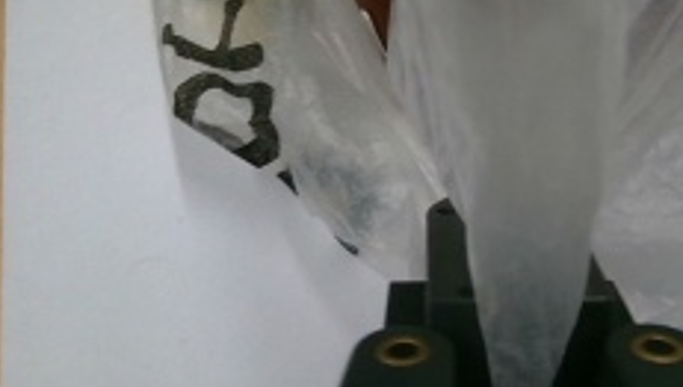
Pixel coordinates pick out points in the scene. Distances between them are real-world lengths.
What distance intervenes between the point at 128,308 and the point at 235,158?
0.042 metres

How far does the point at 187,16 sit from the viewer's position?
15.6 cm

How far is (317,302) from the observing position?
0.433ft

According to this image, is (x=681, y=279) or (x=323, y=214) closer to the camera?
(x=681, y=279)

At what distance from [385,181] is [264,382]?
0.150 ft

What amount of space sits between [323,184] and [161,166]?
0.061m

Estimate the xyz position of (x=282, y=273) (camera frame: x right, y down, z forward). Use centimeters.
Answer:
(-1.2, 1.7, 14.0)

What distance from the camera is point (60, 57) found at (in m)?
0.210

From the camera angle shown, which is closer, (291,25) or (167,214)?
(291,25)

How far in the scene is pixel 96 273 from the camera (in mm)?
158

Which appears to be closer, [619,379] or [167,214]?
[619,379]

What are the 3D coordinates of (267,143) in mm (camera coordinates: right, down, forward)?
(-14, -10, 134)

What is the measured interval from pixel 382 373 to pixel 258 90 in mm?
82

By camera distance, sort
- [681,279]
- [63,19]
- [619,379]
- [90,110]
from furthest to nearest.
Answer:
1. [63,19]
2. [90,110]
3. [681,279]
4. [619,379]

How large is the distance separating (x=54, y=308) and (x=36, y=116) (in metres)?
0.066

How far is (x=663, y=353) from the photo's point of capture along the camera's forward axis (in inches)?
2.57

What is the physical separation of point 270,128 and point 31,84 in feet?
0.354

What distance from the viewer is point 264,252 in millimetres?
144

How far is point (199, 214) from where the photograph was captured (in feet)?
0.514

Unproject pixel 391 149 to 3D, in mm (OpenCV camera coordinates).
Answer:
(10, -8, 122)

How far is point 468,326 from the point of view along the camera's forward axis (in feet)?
0.250

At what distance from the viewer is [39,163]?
18.6 cm

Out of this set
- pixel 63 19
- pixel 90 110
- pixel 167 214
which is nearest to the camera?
pixel 167 214
